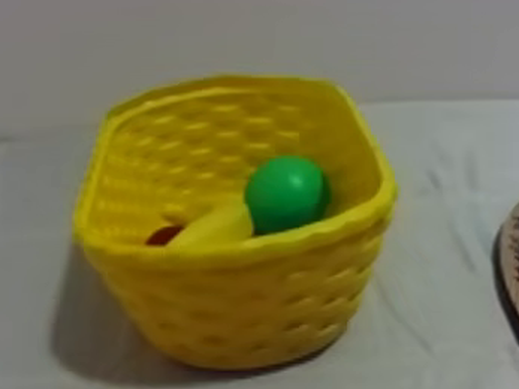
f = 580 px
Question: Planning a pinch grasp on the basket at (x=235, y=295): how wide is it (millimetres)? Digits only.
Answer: 174

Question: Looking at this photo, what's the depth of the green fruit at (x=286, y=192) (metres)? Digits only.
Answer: 0.408

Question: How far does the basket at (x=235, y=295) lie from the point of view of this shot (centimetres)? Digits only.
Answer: 29.8

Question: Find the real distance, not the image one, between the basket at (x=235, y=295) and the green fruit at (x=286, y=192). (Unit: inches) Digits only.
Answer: 5.2

